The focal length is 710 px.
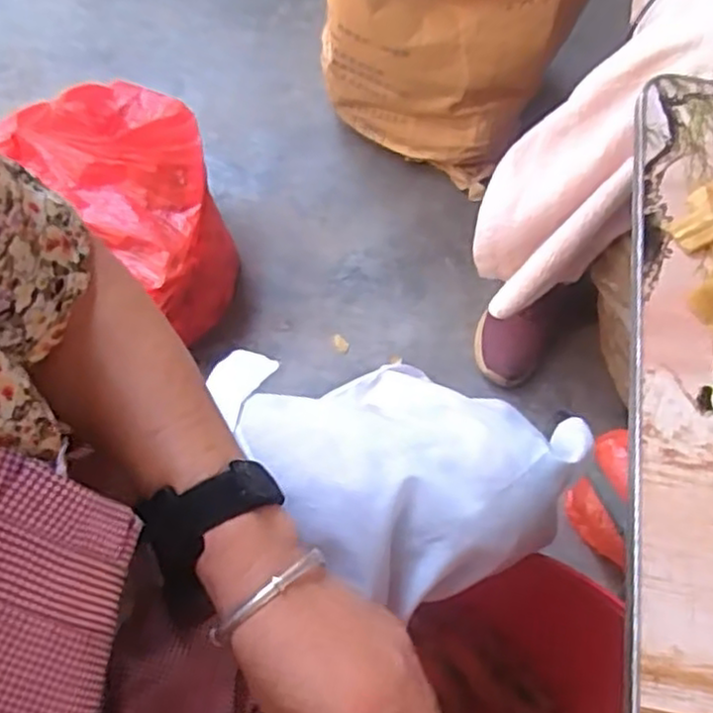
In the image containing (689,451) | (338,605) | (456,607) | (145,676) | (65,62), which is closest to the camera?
(338,605)

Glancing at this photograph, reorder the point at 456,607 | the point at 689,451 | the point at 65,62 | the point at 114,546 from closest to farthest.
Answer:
the point at 114,546 < the point at 689,451 < the point at 456,607 < the point at 65,62

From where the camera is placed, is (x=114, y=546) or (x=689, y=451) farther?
(x=689, y=451)

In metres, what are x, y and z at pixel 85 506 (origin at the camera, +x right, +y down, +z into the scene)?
(-0.099, 0.054, 0.261)

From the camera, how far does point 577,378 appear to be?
965 mm

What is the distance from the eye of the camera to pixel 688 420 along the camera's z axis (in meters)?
0.427

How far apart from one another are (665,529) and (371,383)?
26.3cm

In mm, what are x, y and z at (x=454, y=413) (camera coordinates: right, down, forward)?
(66, 38, 486)

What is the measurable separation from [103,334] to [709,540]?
34.1 cm

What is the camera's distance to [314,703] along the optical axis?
0.299 m

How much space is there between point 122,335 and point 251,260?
2.270 feet

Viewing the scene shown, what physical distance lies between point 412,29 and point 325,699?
2.555 ft

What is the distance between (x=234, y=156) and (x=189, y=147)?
0.252 meters

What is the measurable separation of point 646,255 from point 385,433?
0.697 ft

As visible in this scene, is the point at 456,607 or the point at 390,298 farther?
the point at 390,298

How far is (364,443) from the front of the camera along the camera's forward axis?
452mm

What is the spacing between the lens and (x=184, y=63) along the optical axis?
1.119 m

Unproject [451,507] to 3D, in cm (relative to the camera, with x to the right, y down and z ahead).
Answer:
(5.8, 9.1, 43.8)

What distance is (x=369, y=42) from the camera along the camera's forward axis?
88.3 centimetres

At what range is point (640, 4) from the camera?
2.563 ft

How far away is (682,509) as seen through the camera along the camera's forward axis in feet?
1.329

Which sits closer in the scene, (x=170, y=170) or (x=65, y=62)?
(x=170, y=170)

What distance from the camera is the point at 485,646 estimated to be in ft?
2.331
